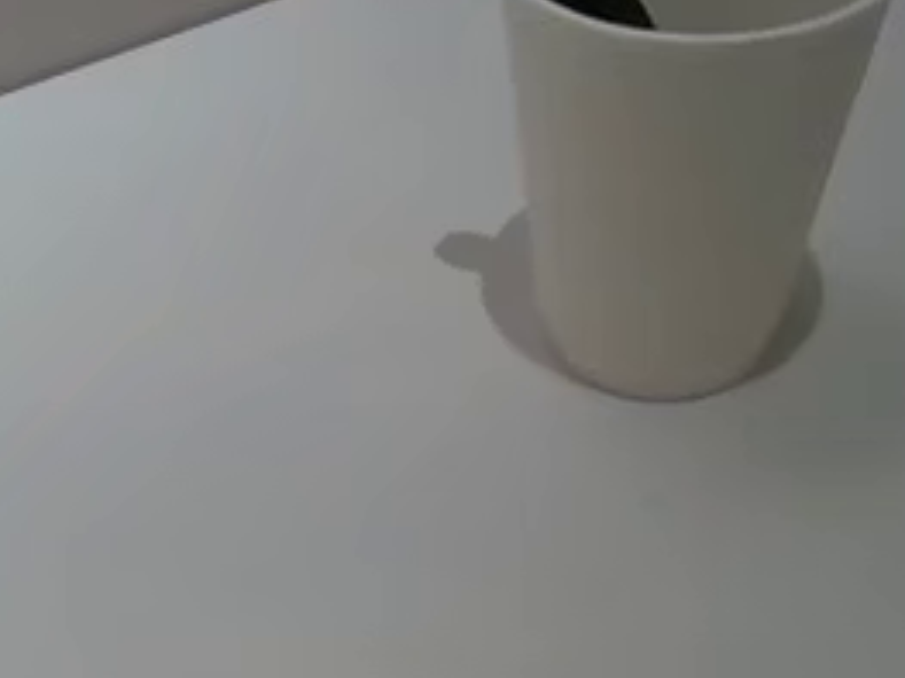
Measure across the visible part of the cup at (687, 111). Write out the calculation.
Real span: about 7.4 cm
Endpoints: (509, 49), (830, 162)
Span in the image = sqrt((830 - 509)^2 + (162 - 49)^2) = 340 px
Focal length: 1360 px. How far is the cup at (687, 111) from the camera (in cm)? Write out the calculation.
Distance = focal length * real span / span in the image = 1360 * 7.4 / 340 = 29.6 cm
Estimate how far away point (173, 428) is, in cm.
35.0
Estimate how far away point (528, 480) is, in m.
0.33
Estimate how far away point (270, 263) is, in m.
0.39
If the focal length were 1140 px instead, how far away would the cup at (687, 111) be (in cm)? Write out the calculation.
Distance = focal length * real span / span in the image = 1140 * 7.4 / 340 = 24.8 cm
